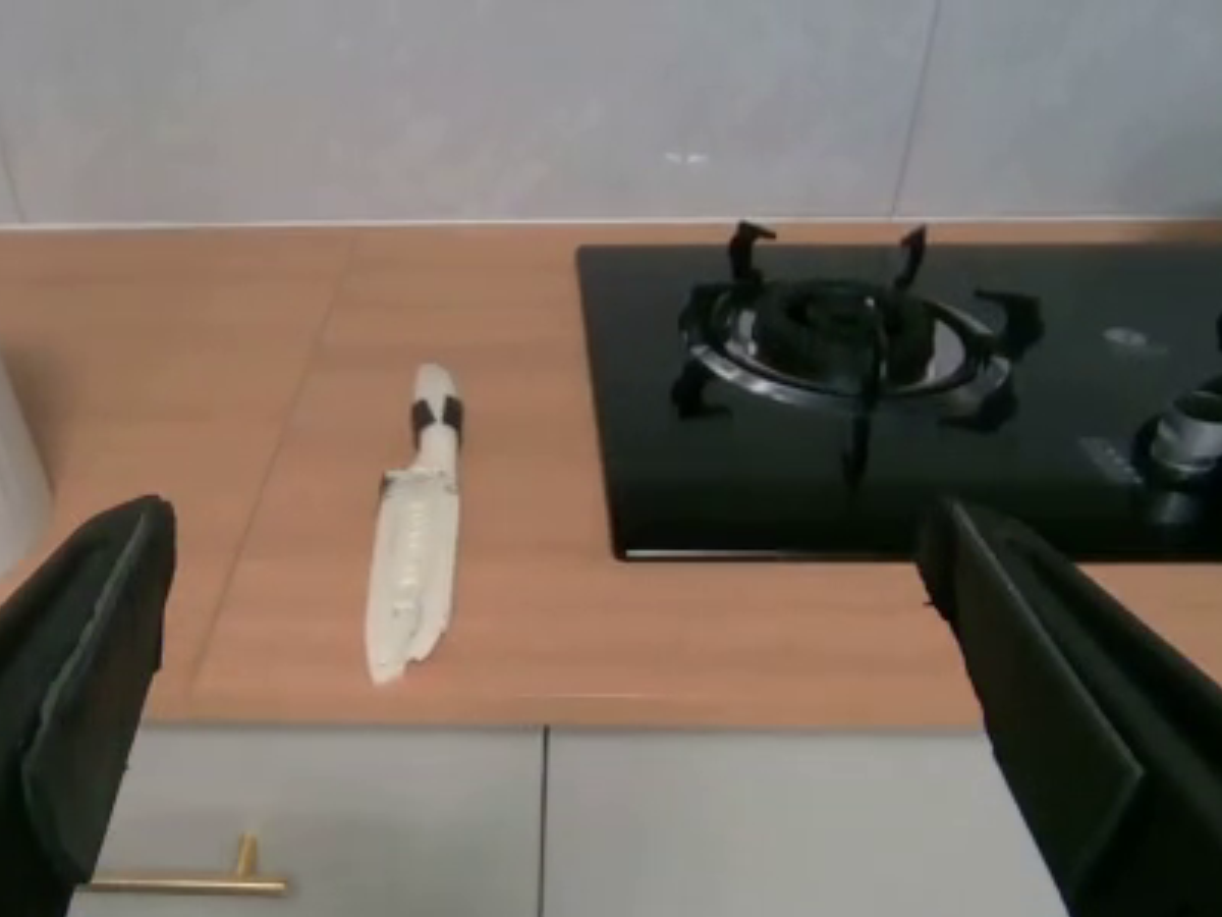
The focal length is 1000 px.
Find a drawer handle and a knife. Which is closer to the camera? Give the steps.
Drawer handle: pixel (242, 881), depth ≈ 56.4 cm
Knife: pixel (410, 579), depth ≈ 50.2 cm
Depths: 50.2 < 56.4
Answer: knife
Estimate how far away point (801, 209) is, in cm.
90.2
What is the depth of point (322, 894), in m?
0.592
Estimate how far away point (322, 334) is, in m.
0.722
